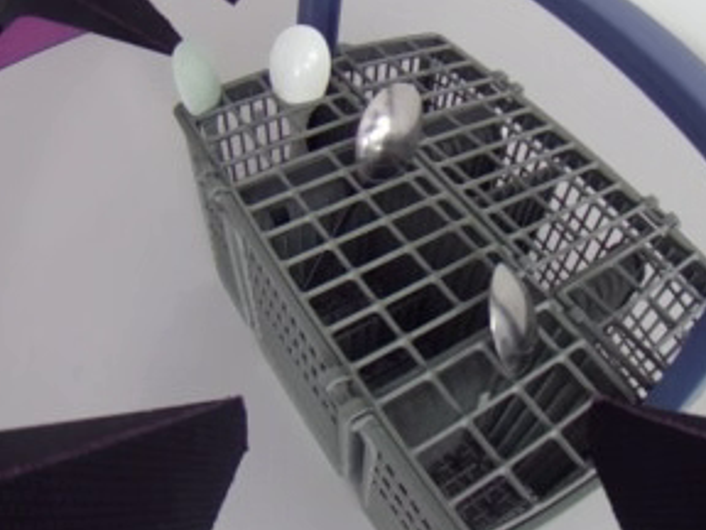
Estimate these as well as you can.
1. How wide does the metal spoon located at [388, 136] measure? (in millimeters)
22 mm
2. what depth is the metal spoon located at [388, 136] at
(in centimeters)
18.9 cm
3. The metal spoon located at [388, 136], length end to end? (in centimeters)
3.2 cm
